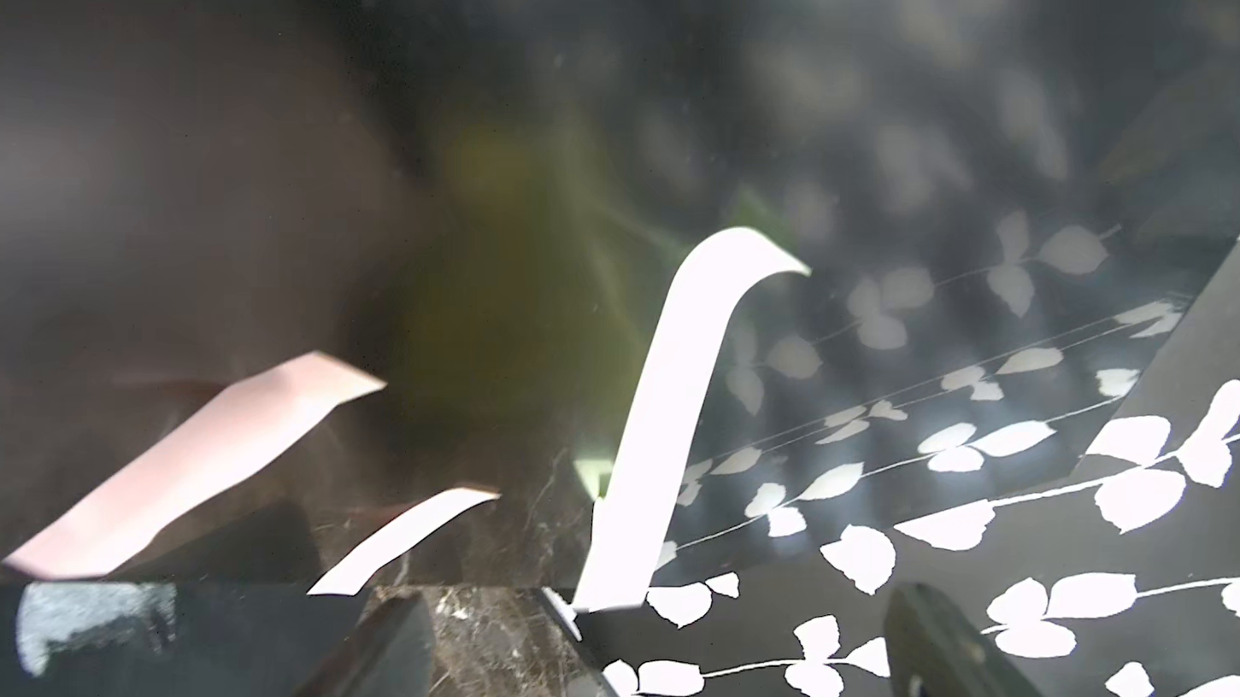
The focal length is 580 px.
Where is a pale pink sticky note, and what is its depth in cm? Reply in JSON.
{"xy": [259, 416], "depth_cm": 12.7}
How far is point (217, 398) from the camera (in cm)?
11.9
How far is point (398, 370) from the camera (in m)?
0.132
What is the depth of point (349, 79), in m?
0.082
